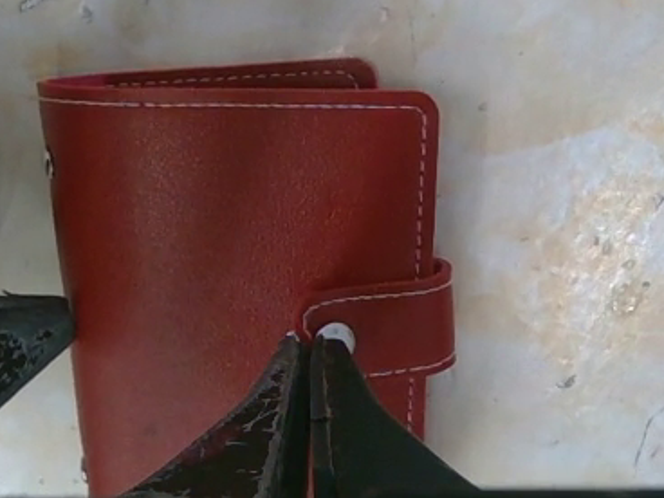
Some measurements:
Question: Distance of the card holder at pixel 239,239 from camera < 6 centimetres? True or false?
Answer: false

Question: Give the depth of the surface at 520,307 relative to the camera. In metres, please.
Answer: 0.170 metres

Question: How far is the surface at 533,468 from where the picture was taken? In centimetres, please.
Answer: 17.9 centimetres

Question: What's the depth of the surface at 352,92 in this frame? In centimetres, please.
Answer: 15.0 centimetres

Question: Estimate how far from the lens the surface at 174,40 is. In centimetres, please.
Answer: 16.6 centimetres

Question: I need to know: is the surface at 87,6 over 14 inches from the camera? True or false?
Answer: false

